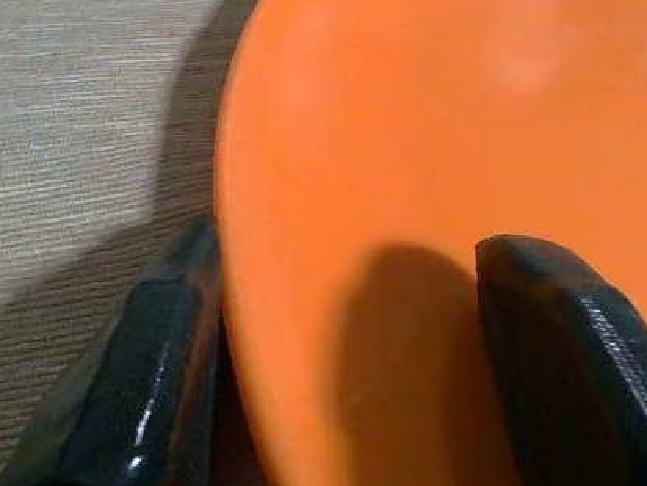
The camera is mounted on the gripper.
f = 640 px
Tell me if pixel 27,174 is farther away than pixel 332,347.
yep
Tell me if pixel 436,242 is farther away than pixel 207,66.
nope
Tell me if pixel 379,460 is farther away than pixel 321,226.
nope
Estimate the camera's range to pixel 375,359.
about 9.4 cm
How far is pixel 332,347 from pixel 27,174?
about 6.4 cm
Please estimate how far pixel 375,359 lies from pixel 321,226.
about 2.4 cm
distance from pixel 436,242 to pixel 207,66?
about 6.4 cm
